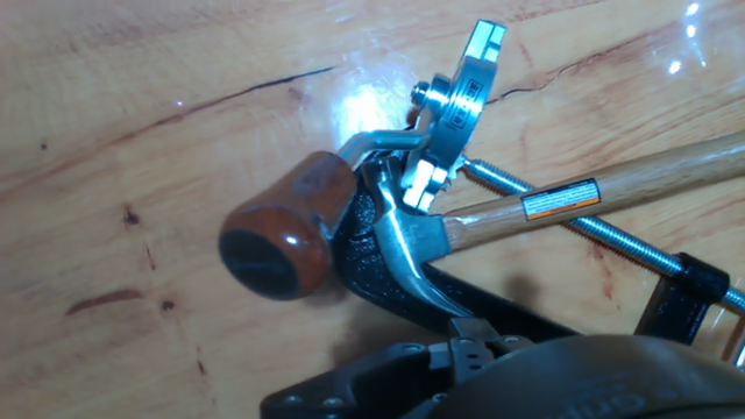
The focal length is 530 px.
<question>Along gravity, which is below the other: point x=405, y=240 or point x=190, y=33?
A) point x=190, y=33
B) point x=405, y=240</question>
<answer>A) point x=190, y=33</answer>
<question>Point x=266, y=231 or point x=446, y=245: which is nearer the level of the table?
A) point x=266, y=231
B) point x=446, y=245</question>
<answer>B) point x=446, y=245</answer>
